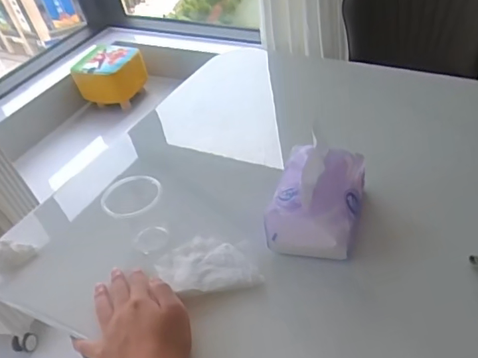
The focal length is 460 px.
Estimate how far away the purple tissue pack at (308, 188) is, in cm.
55.4
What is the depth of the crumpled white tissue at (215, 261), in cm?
54.8
